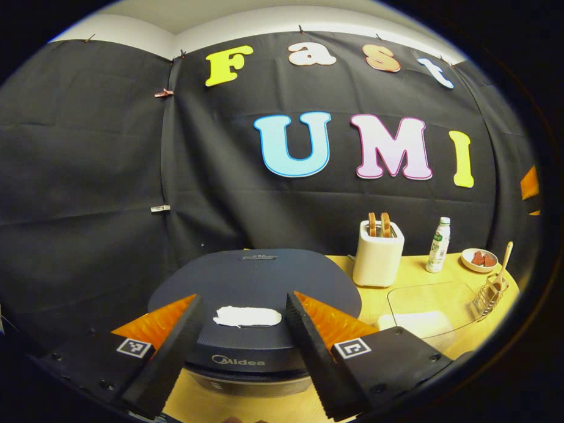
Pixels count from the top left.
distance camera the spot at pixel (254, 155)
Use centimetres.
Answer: 80.7 centimeters, roughly.
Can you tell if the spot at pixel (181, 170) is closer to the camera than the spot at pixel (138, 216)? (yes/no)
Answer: No
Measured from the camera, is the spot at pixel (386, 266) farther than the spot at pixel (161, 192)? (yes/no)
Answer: No
